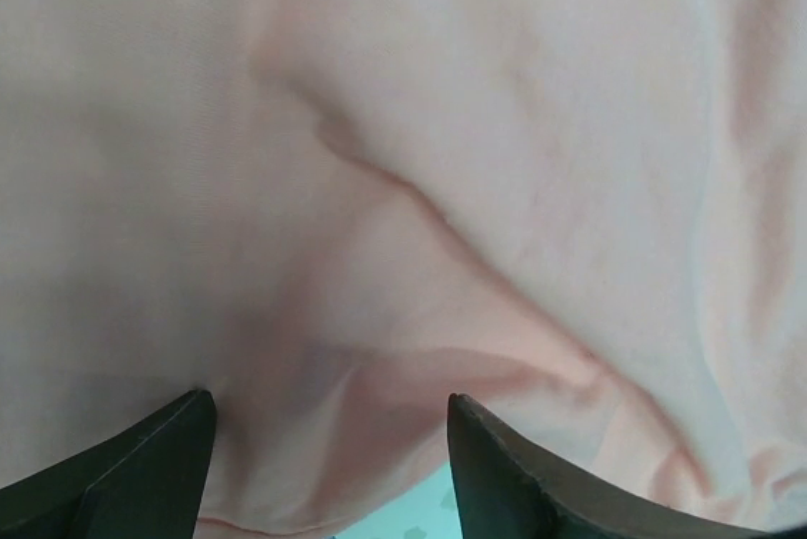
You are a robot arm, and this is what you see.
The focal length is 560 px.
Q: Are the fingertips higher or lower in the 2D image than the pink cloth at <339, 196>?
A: Lower.
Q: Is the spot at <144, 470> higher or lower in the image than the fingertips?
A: Lower.
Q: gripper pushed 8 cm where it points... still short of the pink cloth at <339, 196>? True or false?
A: False.
